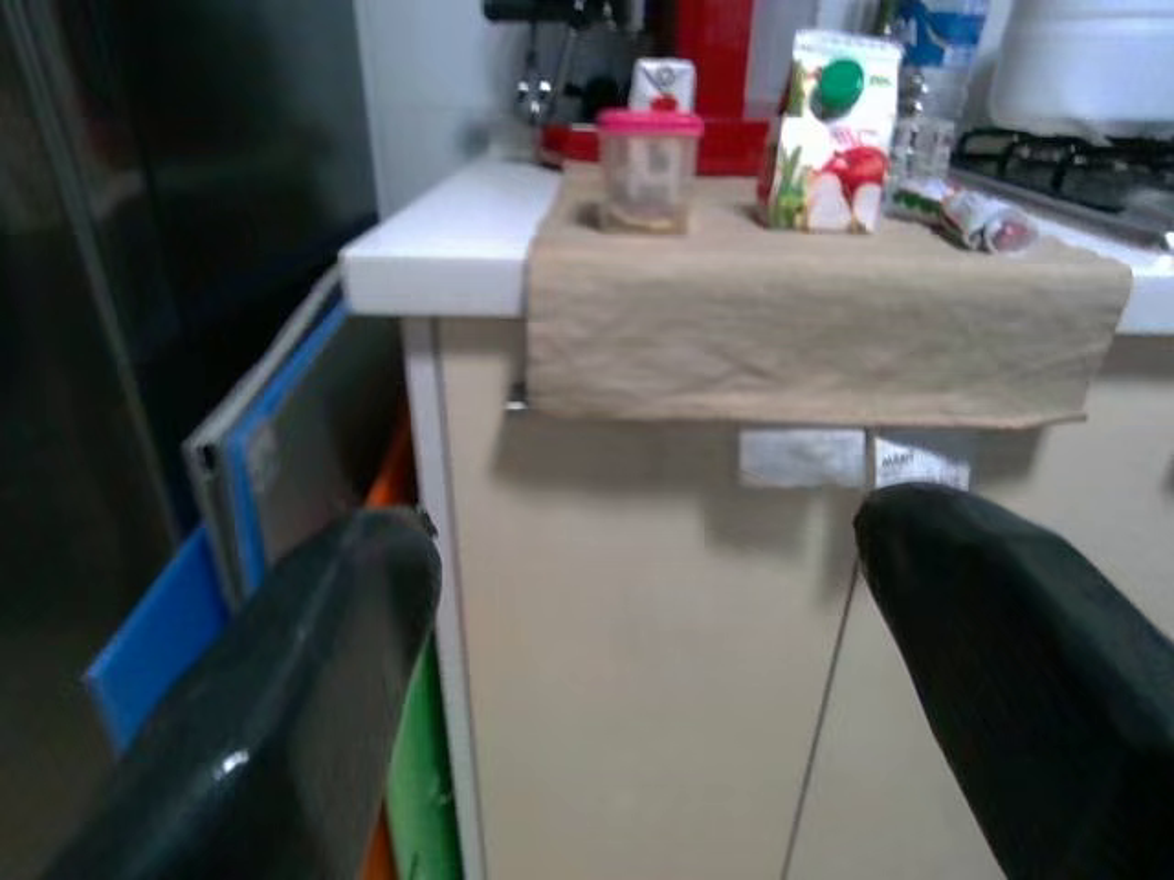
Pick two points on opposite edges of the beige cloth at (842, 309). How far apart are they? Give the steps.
Physical span ≈ 32.2 cm
Endpoints: (528, 288), (1114, 329)
Apparent span = sqrt((1114 - 528)^2 + (329 - 288)^2) = 587 px
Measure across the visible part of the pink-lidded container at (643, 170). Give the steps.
Physical span ≈ 5.5 cm
Endpoints: (602, 169), (694, 173)
Apparent span = sqrt((694 - 602)^2 + (173 - 169)^2) = 92 px
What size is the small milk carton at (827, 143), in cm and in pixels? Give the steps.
Physical span ≈ 11.2 cm
Endpoints: (814, 230), (845, 36)
Apparent span = sqrt((845 - 814)^2 + (230 - 36)^2) = 196 px
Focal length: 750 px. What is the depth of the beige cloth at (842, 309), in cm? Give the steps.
Depth = focal length * physical span / apparent span = 750 * 32.2 / 587 = 41.1 cm
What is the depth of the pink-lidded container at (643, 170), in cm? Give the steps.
Depth = focal length * physical span / apparent span = 750 * 5.5 / 92 = 44.8 cm
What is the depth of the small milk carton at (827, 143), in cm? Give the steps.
Depth = focal length * physical span / apparent span = 750 * 11.2 / 196 = 42.9 cm
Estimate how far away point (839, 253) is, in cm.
42.8
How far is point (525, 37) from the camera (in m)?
0.840
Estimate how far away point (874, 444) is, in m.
0.436
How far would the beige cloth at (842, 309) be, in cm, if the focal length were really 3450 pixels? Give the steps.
Depth = focal length * physical span / apparent span = 3450 * 32.2 / 587 = 189.3 cm
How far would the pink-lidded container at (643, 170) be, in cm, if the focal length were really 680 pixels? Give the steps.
Depth = focal length * physical span / apparent span = 680 * 5.5 / 92 = 40.7 cm
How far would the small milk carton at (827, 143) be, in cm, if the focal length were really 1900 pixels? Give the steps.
Depth = focal length * physical span / apparent span = 1900 * 11.2 / 196 = 108.6 cm
